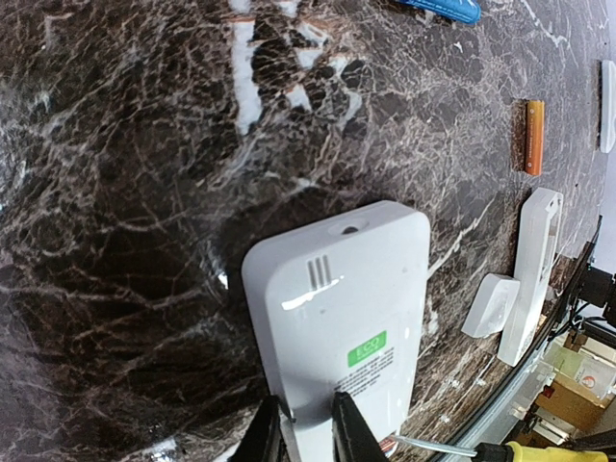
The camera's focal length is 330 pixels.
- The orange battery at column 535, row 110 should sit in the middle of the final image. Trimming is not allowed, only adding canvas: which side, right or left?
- right
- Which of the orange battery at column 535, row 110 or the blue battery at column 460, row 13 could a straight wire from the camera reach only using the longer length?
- the orange battery
